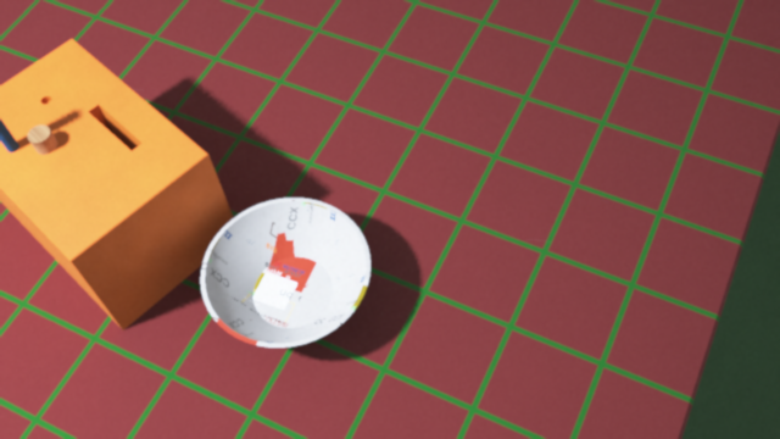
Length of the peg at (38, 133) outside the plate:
1.0 centimetres
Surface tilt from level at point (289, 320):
0 deg
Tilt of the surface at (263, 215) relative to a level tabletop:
57 deg
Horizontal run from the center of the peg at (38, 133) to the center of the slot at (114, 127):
3.6 centimetres
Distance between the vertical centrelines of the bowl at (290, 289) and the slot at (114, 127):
10.8 centimetres
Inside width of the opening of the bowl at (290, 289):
8.5 centimetres
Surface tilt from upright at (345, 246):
38 deg
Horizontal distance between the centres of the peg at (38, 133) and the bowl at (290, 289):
13.3 centimetres
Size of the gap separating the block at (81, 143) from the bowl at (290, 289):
1.1 centimetres
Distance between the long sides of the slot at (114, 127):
0.7 centimetres
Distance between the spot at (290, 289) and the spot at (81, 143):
13.5 centimetres
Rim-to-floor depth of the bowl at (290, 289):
2.6 centimetres
